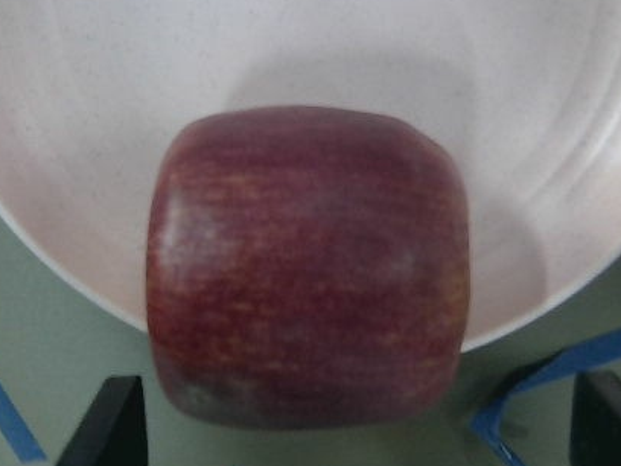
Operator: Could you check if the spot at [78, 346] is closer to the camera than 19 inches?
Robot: yes
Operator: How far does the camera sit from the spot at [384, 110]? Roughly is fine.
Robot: 8 inches
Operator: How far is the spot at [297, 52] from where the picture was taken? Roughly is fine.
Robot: 7 inches
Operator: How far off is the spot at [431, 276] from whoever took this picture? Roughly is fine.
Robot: 6 inches
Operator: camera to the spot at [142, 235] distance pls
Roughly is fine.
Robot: 8 inches
